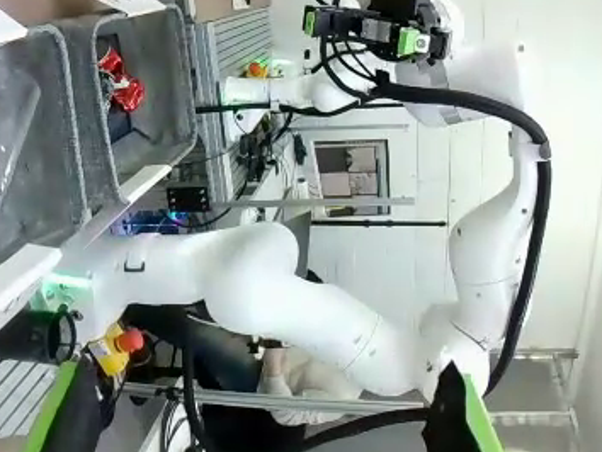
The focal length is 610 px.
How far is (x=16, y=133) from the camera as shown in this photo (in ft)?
1.90

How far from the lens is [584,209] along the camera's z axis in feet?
9.15

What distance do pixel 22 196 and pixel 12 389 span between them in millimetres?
239

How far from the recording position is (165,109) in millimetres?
942

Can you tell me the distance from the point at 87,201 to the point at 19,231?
8.7 centimetres

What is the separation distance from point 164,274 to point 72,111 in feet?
1.04

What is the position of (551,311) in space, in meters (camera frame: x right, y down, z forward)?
(1.322, 0.433, 3.023)

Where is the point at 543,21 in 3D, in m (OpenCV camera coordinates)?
(1.100, -0.916, 2.520)

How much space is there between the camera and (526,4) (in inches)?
98.62

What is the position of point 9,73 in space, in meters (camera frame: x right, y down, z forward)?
(-0.302, -0.164, 0.580)

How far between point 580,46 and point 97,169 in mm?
2516

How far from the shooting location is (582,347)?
2.98 metres

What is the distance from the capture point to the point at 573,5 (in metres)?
2.47

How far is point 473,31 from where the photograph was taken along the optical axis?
101.92 inches

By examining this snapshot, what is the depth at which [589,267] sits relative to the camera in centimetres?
288.1

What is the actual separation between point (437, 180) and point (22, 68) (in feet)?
8.32

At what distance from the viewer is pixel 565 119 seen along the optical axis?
2.66 meters
